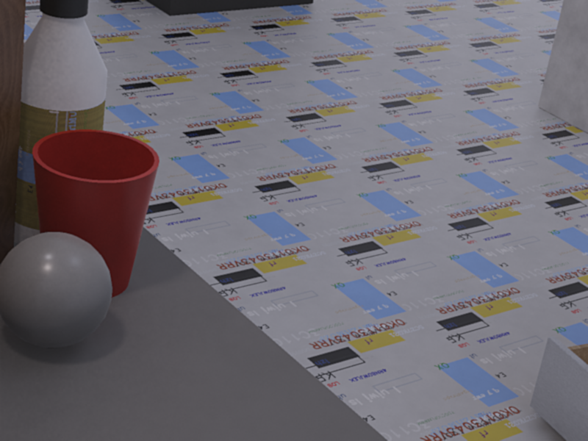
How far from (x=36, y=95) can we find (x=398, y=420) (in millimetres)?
1217

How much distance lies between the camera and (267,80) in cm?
311.3

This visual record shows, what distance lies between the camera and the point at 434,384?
2.03m

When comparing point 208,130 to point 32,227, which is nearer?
point 32,227

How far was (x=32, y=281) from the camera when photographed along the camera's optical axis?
72.0 cm

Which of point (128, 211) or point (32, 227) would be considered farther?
point (32, 227)

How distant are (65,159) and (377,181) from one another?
74.03 inches

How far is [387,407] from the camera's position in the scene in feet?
6.40

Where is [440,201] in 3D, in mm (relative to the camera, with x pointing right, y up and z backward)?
(297, 39, -2637)

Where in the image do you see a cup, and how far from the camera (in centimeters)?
(96, 201), 77.0 centimeters

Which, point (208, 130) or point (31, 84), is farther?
point (208, 130)

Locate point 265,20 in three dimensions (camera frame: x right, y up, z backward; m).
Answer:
(-0.076, 0.539, -3.514)

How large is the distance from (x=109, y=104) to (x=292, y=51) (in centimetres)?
64.5

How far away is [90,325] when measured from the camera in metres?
0.74

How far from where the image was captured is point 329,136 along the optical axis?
2.86 meters

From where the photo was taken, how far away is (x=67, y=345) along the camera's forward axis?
746mm

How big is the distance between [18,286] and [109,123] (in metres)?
2.06

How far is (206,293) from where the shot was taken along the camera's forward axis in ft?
2.75
